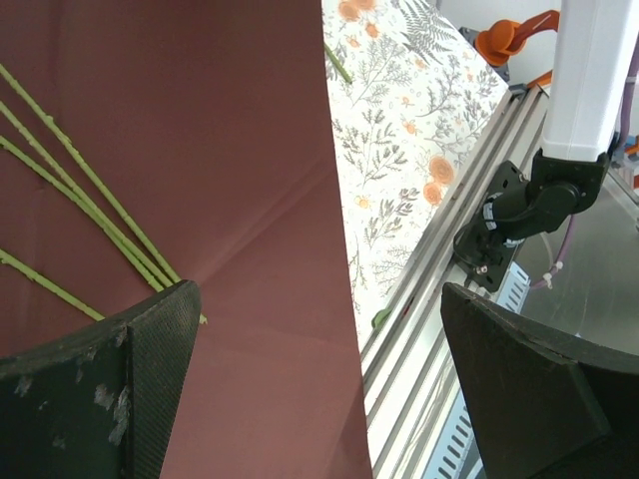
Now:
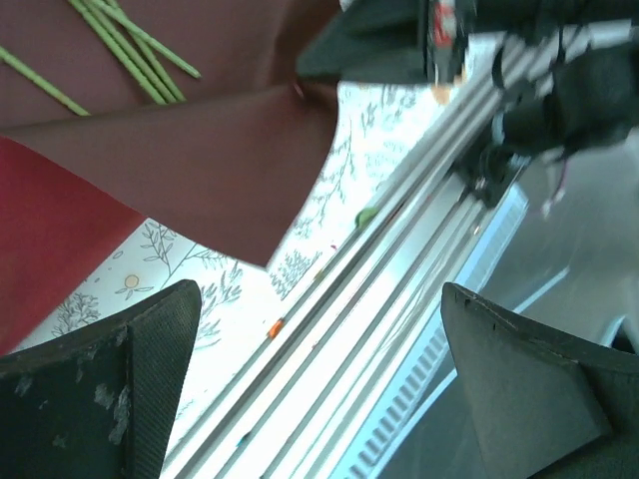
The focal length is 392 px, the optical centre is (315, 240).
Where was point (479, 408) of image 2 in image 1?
on the gripper
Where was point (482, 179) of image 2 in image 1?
[481, 265]
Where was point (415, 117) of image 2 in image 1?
[413, 221]
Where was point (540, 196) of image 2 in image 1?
[539, 272]
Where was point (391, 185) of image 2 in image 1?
[400, 283]
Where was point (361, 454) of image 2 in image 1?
out of view
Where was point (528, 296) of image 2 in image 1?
hidden
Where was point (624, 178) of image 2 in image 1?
[620, 233]
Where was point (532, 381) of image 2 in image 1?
on the gripper
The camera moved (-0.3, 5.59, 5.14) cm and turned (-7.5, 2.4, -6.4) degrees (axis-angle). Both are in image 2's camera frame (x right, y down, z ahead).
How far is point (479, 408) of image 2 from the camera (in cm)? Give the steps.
Same point in image 1: it moves with the camera, so can't triangulate
Estimated depth: about 11.2 cm
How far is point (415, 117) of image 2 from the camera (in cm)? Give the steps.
Same point in image 1: (413, 221)
Lens distortion: small
With the camera's turn undone = (413, 221) rotated by (7.5, -2.4, 6.4) degrees = (401, 180)
Parallax in y = 180 - 117 = 63 px
Pixels from centre = 180 - 240 = -60 px
Depth = (focal length * move down - pixels from centre * move ahead) / parallax = (392 * 5.59 - (-60) * 5.14) / 63 = (2191.28 - (-308.4)) / 63 = 2499.68 / 63 = 39.7 cm
